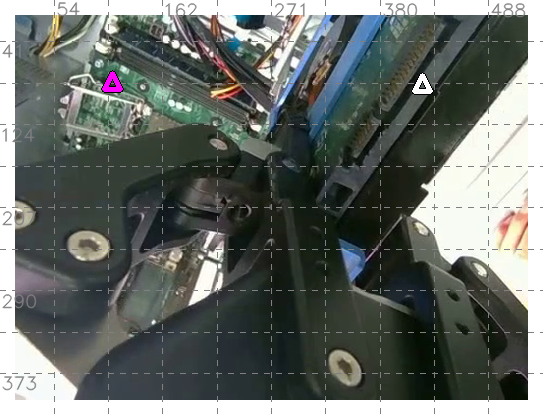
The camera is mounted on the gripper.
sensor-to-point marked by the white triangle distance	10 cm
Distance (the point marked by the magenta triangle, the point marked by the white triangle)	37 cm
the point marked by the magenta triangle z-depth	41 cm
